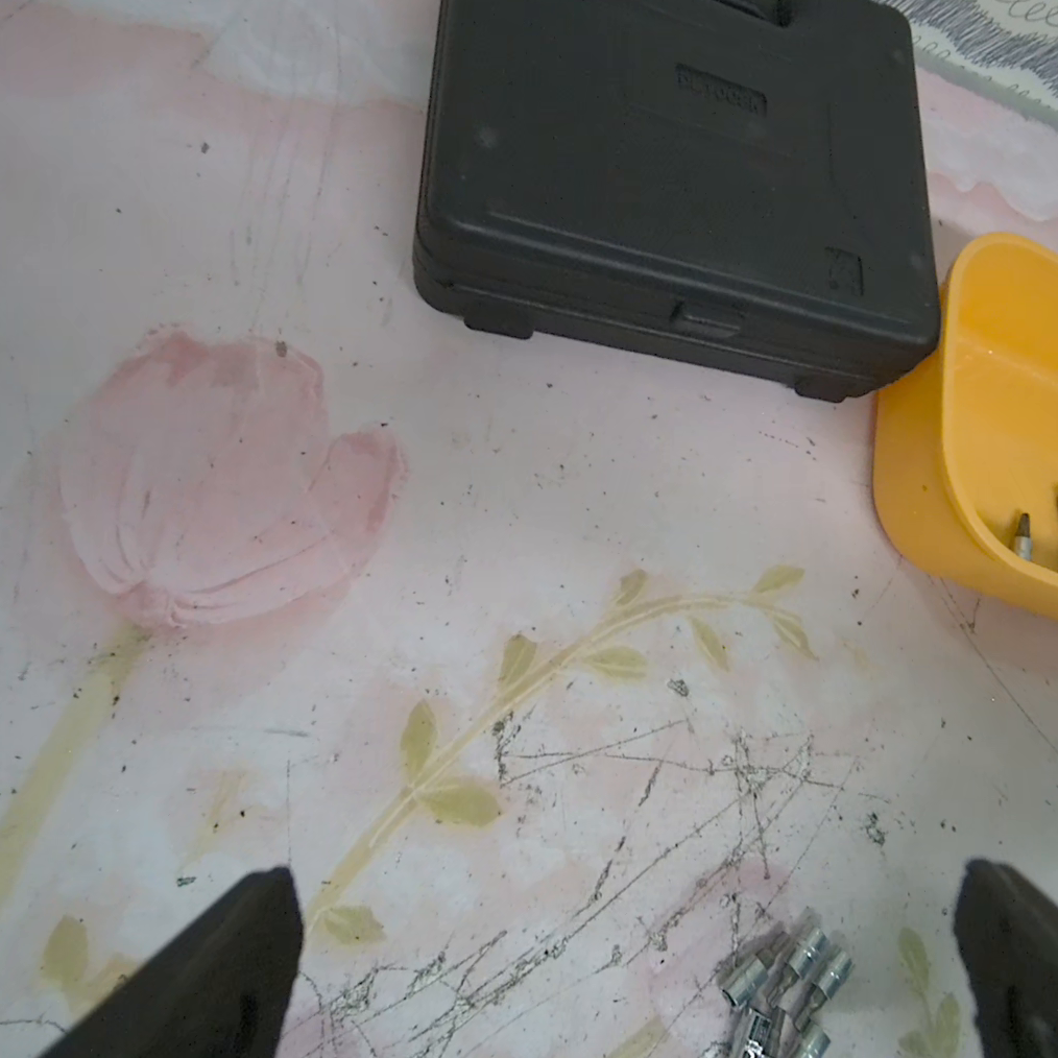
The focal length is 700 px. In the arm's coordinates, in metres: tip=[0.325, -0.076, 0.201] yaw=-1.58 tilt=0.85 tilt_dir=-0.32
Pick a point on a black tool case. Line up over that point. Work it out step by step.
Black tool case: at (672, 186)
Spot straight below the gripper: (463, 823)
Offset right in the picture ≈ 0.057 m
Offset up in the picture ≈ 0.223 m
Picture right, in the arm's axes = (cos(yaw), sin(yaw)) = (cos(-1.58), sin(-1.58)) = (-0.009, -1.000)
Picture up, in the arm's axes = (-sin(yaw), cos(yaw)) = (1.000, -0.009)
Move = offset right × picture right + offset up × picture up = 0.057 × (-0.009, -1.000) + 0.223 × (1.000, -0.009) = (0.222, -0.059) m
Target = tip + move = (0.325, -0.076) + (0.222, -0.059) = (0.547, -0.135) m
Distance to move = √(0.222² + (-0.059)²) = 0.230 m
Lined up before moving (within 0.02 m)? 0.230 ≥ 0.02, so no
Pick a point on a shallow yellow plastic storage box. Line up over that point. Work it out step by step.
Shallow yellow plastic storage box: at (1054, 342)
Spot straight below the gripper: (463, 823)
Offset right in the picture ≈ 0.308 m
Offset up in the picture ≈ 0.230 m
Picture right, in the arm's axes = (cos(yaw), sin(yaw)) = (cos(-1.58), sin(-1.58)) = (-0.009, -1.000)
Picture up, in the arm's axes = (-sin(yaw), cos(yaw)) = (1.000, -0.009)
Move = offset right × picture right + offset up × picture up = 0.308 × (-0.009, -1.000) + 0.230 × (1.000, -0.009) = (0.227, -0.310) m
Target = tip + move = (0.325, -0.076) + (0.227, -0.310) = (0.552, -0.386) m
Distance to move = √(0.227² + (-0.310)²) = 0.384 m
Lined up before moving (within 0.02 m)? 0.384 ≥ 0.02, so no
